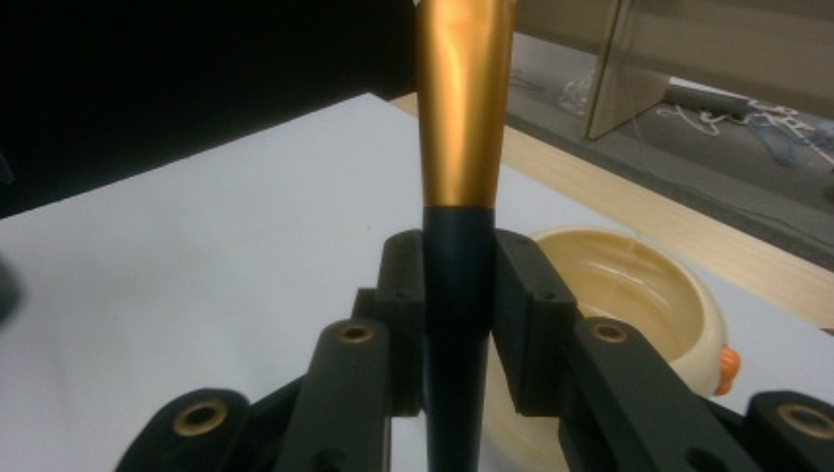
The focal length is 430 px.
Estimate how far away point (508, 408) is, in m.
0.204
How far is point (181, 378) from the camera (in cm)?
27.4
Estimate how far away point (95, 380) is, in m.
0.274
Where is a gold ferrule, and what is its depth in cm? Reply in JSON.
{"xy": [465, 26], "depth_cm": 7.6}
